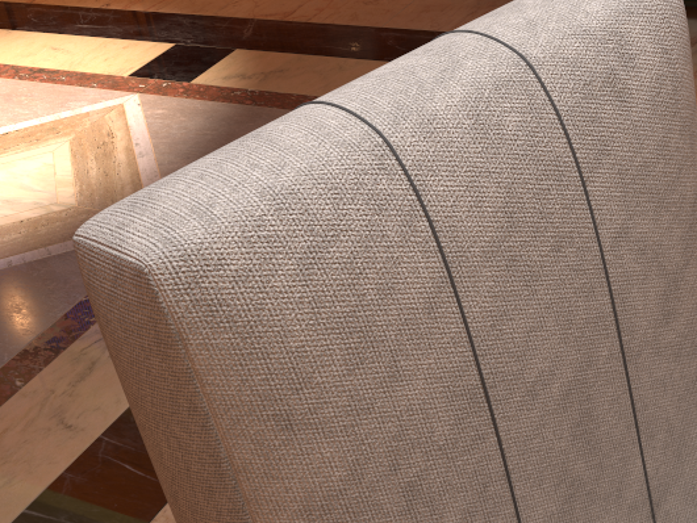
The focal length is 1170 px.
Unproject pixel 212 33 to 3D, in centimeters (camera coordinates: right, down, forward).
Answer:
(-43, -73, 373)

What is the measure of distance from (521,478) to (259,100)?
2.45 metres

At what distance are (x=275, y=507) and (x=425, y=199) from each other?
23 centimetres

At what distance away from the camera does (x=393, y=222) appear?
0.78 metres

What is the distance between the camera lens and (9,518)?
1974 mm

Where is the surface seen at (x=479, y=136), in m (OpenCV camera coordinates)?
(0.09, -0.09, 0.83)

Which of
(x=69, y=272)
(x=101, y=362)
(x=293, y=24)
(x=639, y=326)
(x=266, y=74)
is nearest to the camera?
(x=639, y=326)

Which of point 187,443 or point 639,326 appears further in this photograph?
point 639,326

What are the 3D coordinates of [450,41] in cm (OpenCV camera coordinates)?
(8, -17, 89)

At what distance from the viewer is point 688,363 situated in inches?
39.8

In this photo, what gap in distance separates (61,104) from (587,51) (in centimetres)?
276

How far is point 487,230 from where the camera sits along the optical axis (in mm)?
827

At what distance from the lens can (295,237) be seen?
0.75 m

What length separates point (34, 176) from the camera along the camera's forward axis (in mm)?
3055

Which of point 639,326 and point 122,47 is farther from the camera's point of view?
point 122,47

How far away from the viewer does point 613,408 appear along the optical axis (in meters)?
0.94

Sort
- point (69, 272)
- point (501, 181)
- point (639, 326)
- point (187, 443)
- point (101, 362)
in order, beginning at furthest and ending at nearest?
point (69, 272) → point (101, 362) → point (639, 326) → point (501, 181) → point (187, 443)

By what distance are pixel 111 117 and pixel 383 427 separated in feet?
8.67

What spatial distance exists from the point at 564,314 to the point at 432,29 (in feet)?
8.82

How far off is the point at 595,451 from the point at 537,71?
31 centimetres

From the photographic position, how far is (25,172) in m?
3.08

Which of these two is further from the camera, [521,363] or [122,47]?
[122,47]

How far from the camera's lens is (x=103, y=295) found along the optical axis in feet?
2.49
